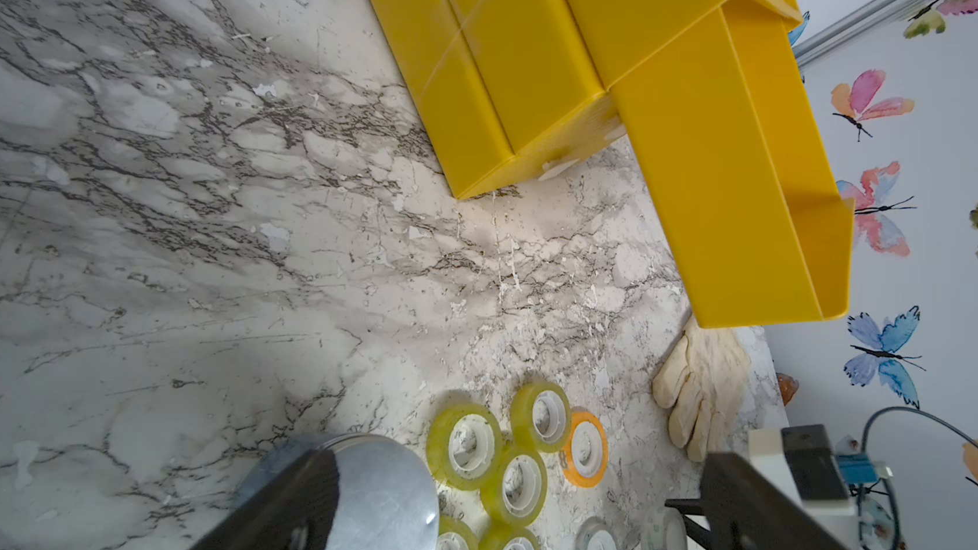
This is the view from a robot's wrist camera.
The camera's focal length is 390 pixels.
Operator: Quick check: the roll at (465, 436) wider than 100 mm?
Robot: No
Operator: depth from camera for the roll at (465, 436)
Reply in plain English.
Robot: The distance from the camera to the roll at (465, 436) comes out to 260 mm.
